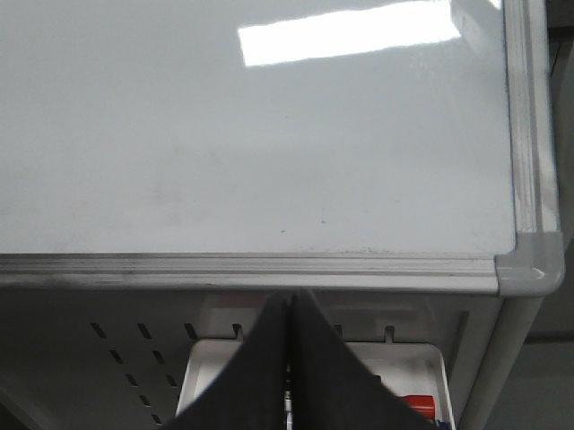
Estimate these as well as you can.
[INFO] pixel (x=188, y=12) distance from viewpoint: 0.25 meters
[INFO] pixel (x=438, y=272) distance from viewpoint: 0.23 meters
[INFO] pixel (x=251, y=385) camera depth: 0.07 meters
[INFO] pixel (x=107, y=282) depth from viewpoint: 0.24 meters
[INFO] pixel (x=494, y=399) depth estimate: 0.37 meters
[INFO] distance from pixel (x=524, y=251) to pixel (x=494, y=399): 0.21 meters
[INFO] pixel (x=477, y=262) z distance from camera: 0.23 meters
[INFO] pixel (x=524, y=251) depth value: 0.22 meters
